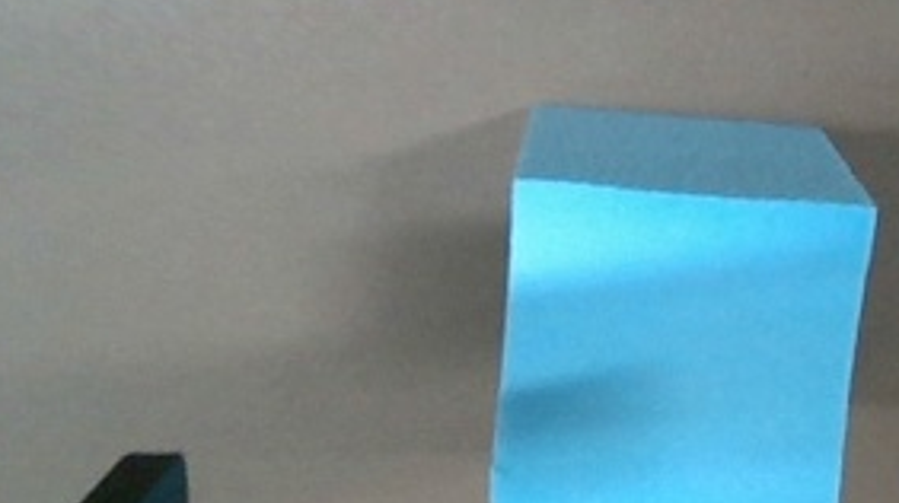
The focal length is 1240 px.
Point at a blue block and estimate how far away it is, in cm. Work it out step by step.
Pixel: (677, 326)
Endpoints: (504, 315), (857, 342)
Apparent size = √((857 - 504)² + (342 - 315)²) = 354 px
Real size ≈ 5.5 cm
Depth = focal length · real size / apparent size = 1240 · 5.5 / 354 = 19.3 cm
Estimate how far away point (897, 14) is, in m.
0.250
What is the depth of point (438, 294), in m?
0.257
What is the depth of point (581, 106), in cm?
25.2
